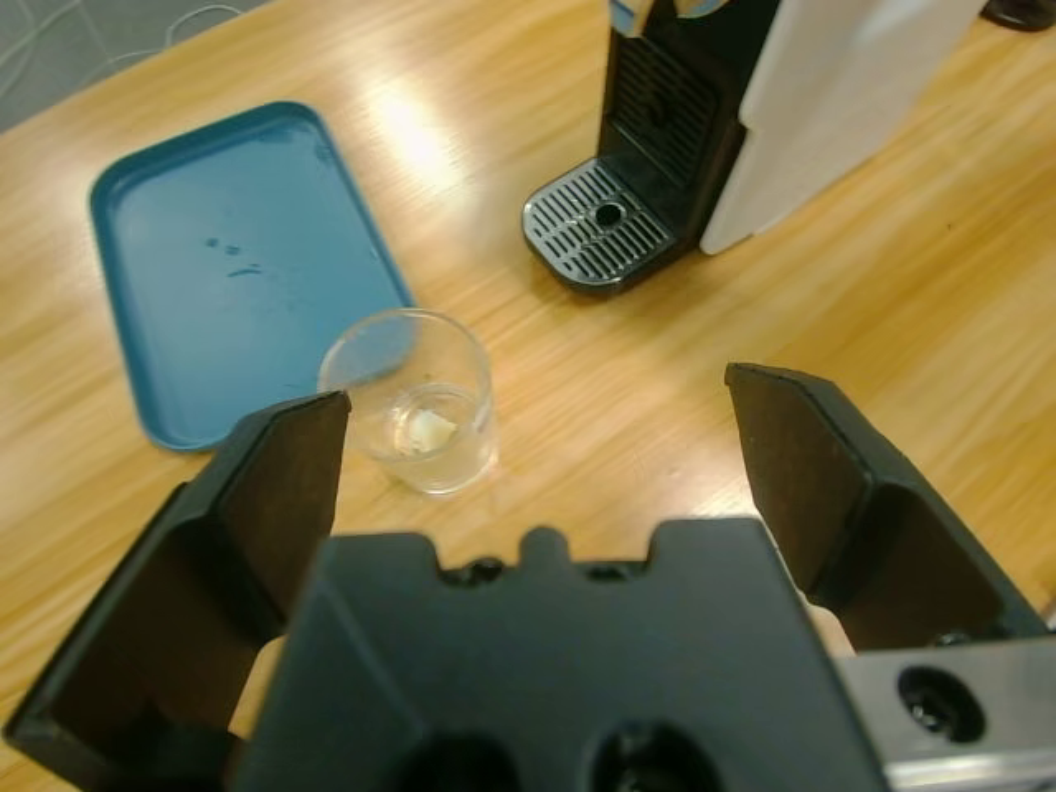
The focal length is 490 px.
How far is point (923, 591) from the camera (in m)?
0.069
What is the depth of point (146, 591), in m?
0.064
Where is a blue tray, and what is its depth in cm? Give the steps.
Position in the image: (233, 263)
Opposite edges: (116, 328), (363, 205)
Apparent span = sqrt((363 - 116)^2 + (328 - 205)^2) = 276 px
Actual span: about 17.2 cm
Depth = focal length * actual span / apparent span = 490 * 17.2 / 276 = 30.5 cm
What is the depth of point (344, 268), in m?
0.322
